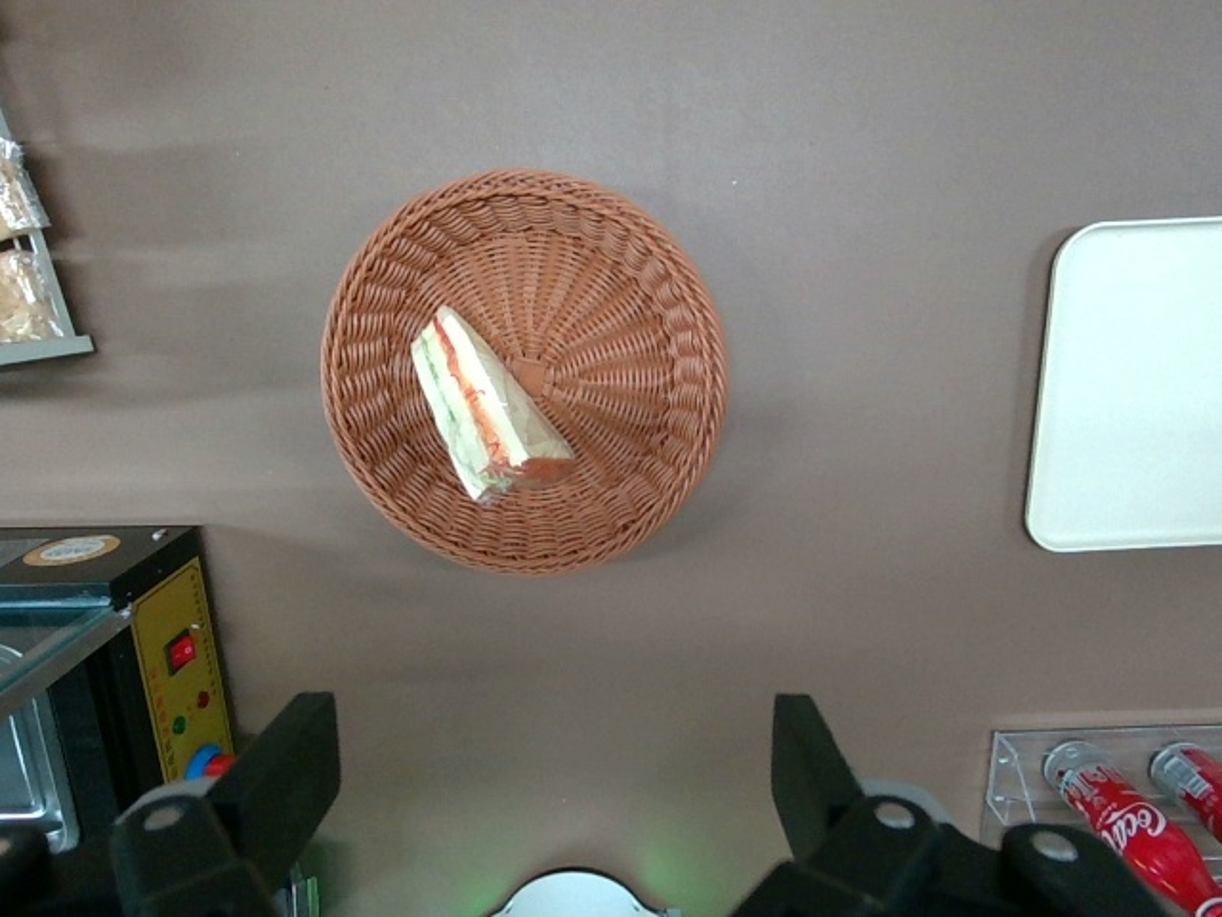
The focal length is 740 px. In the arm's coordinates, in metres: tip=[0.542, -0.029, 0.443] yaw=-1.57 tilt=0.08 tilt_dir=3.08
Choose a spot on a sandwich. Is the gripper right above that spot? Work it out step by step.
Sandwich: pixel (503, 444)
Spot straight below the gripper: (599, 404)
Offset right in the image ≈ -0.061 m
Offset up in the image ≈ -0.008 m
Image right, in the arm's axes = (cos(yaw), sin(yaw)) = (cos(-1.57), sin(-1.57)) = (0.001, -1.000)
Image up, in the arm's axes = (-sin(yaw), cos(yaw)) = (1.000, 0.001)
Move = offset right · image right + offset up · image up = -0.061 · (0.001, -1.000) + (-0.008) · (1.000, 0.001) = (-0.008, 0.061) m
Goal = tip + move = (0.542, -0.029) + (-0.008, 0.061) = (0.534, 0.032) m
Distance to move = √((-0.008)² + 0.061²) = 0.062 m
Lined up (within 0.02 m)? 0.062 ≥ 0.02, so no
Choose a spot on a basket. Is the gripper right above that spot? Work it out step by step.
Basket: pixel (566, 277)
Spot straight below the gripper: (599, 404)
Offset right in the image ≈ -0.024 m
Offset up in the image ≈ 0.096 m
Image right, in the arm's axes = (cos(yaw), sin(yaw)) = (cos(-1.57), sin(-1.57)) = (0.001, -1.000)
Image up, in the arm's axes = (-sin(yaw), cos(yaw)) = (1.000, 0.001)
Move = offset right · image right + offset up · image up = -0.024 · (0.001, -1.000) + 0.096 · (1.000, 0.001) = (0.096, 0.024) m
Goal = tip + move = (0.542, -0.029) + (0.096, 0.024) = (0.638, -0.005) m
Distance to move = √(0.096² + 0.024²) = 0.099 m
Lined up (within 0.02 m)? 0.099 ≥ 0.02, so no
